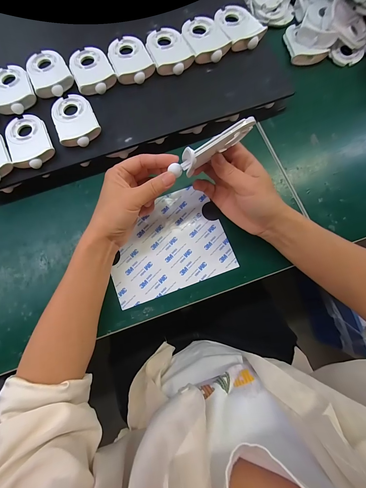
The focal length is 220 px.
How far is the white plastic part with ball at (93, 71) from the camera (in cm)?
33.3
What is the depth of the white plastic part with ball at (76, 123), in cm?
32.2
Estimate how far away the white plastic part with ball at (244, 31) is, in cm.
34.7
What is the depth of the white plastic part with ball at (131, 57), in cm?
33.7
